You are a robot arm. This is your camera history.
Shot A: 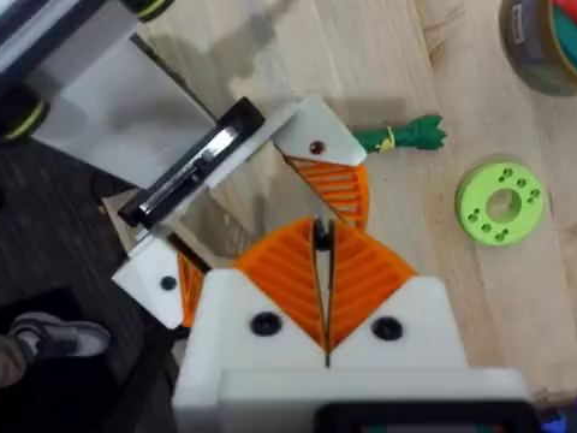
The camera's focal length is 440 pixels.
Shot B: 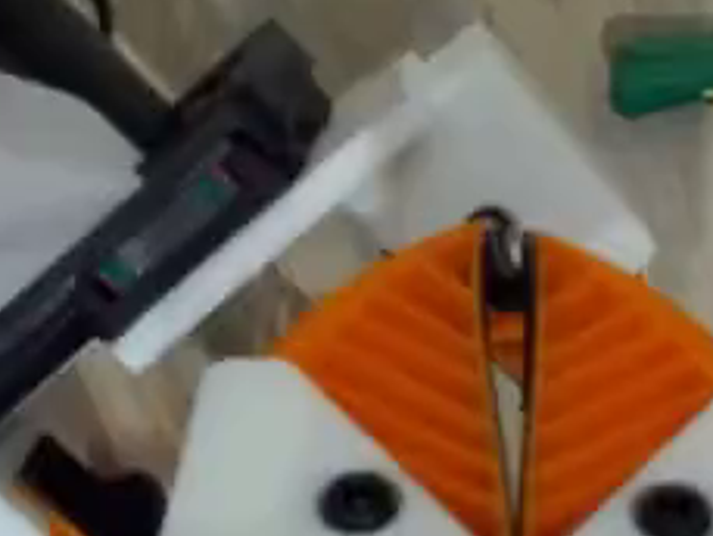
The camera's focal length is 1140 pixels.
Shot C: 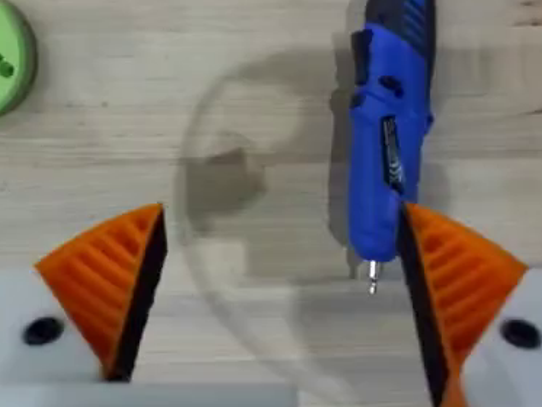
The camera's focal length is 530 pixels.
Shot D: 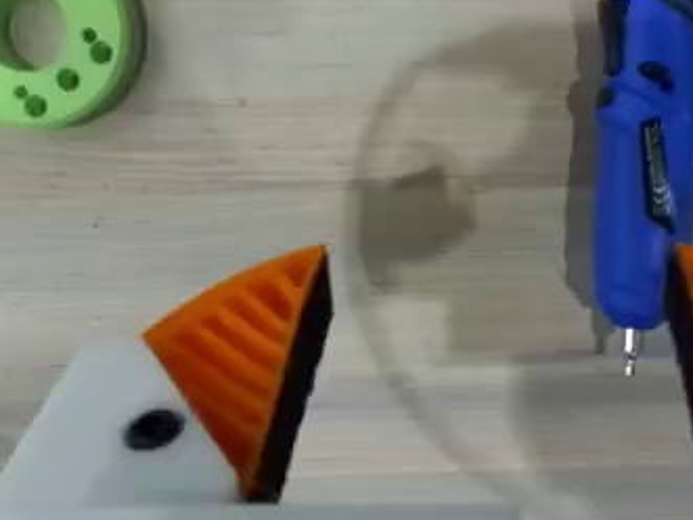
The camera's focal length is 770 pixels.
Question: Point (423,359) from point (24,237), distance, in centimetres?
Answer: 20

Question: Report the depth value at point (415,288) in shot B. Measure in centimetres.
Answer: 16

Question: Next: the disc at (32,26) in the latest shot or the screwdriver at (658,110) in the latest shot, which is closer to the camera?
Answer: screwdriver

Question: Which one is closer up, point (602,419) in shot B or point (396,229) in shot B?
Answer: point (602,419) in shot B

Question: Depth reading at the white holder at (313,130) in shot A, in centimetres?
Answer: 27

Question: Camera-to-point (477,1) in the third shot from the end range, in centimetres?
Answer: 37

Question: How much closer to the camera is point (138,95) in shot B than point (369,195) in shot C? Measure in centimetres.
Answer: 12

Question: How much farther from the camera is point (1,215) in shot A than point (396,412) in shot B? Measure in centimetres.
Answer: 126

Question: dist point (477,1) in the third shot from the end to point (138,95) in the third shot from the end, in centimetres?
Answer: 18

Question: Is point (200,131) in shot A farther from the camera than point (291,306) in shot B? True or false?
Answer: False

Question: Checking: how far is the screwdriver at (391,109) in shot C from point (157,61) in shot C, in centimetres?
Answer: 16

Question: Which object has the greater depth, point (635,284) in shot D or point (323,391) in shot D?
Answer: point (323,391) in shot D

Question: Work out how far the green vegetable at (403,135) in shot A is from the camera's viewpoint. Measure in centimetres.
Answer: 42

